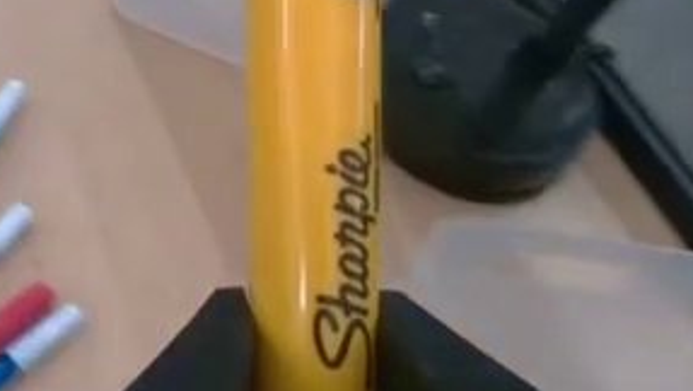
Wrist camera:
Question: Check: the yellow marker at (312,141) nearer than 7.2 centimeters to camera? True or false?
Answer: False

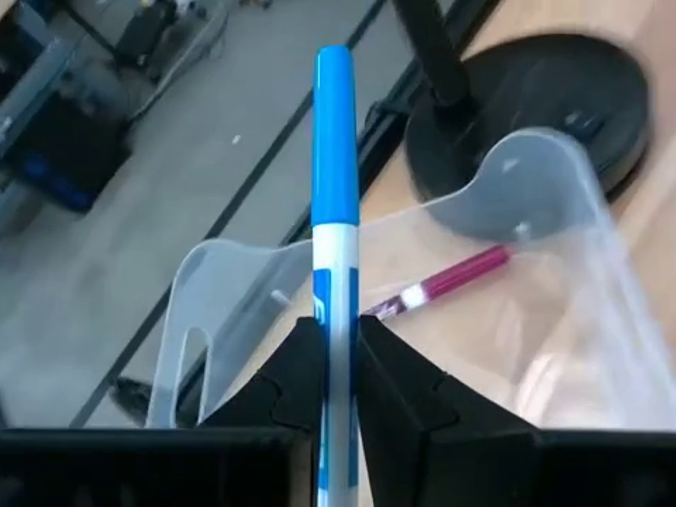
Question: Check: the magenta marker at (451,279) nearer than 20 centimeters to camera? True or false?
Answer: False

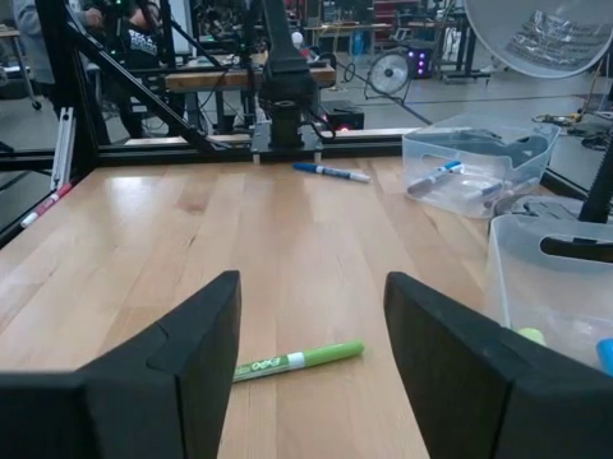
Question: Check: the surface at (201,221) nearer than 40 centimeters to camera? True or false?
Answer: False

